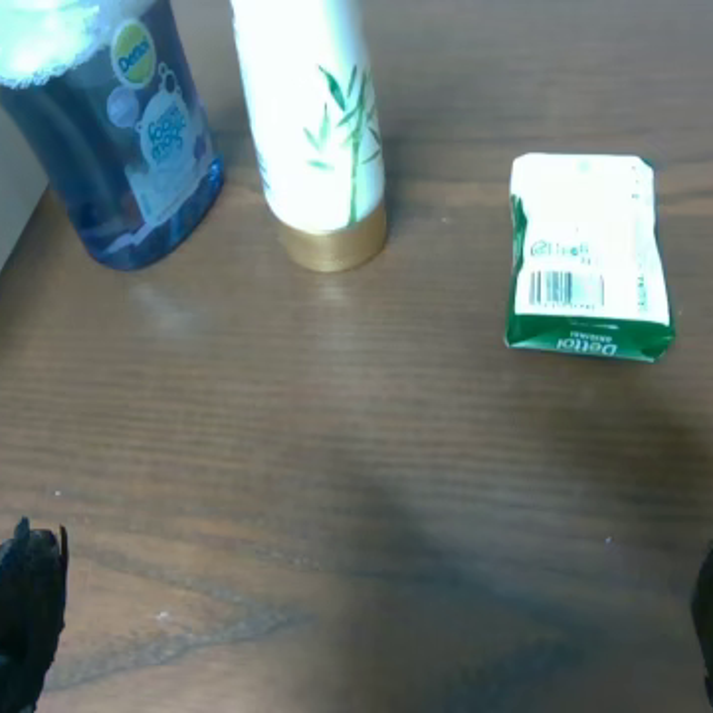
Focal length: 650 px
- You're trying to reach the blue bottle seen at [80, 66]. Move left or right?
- Left.
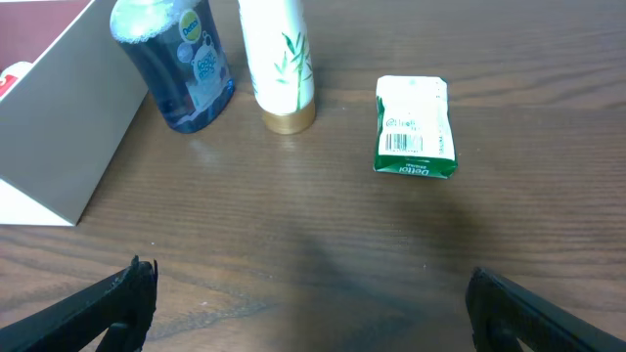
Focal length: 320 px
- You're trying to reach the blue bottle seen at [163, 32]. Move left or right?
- Left.
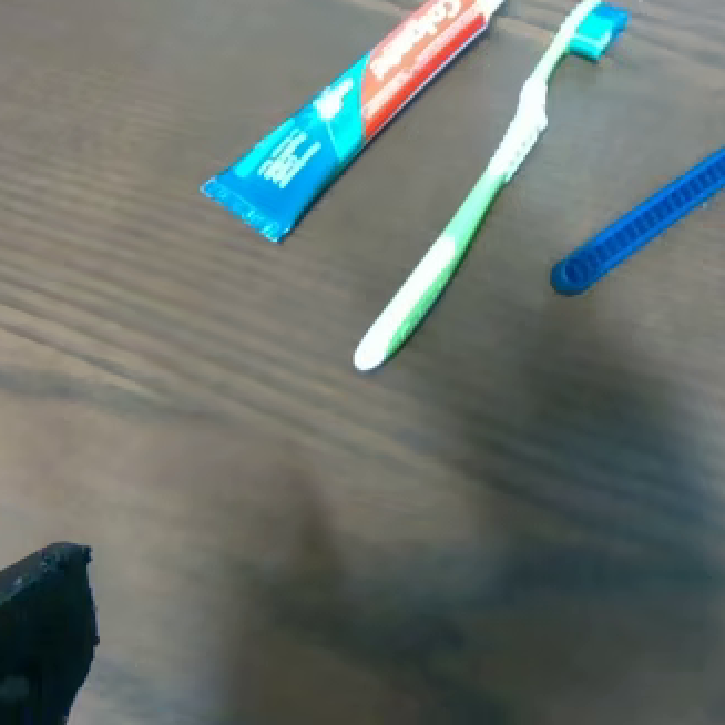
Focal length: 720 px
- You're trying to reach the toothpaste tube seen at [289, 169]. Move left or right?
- Left.
